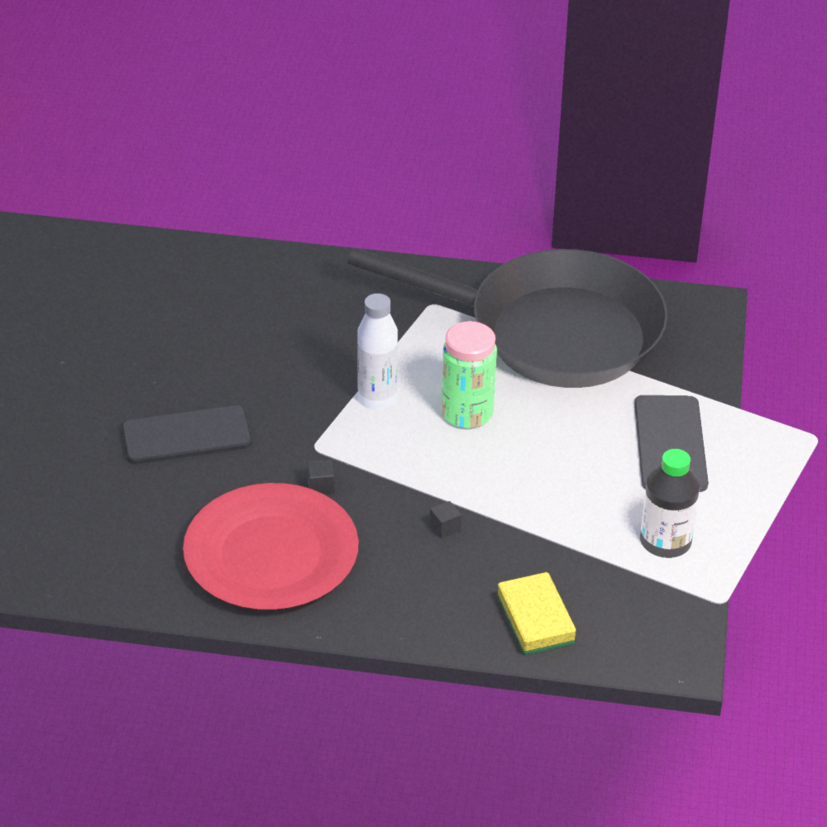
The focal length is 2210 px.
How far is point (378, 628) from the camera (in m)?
2.403
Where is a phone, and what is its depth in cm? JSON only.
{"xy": [669, 432], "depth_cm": 262.4}
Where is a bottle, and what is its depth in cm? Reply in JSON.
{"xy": [377, 355], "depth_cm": 259.9}
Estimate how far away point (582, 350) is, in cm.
273.8
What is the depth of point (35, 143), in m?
4.403
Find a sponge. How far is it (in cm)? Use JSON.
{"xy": [536, 614], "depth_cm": 238.9}
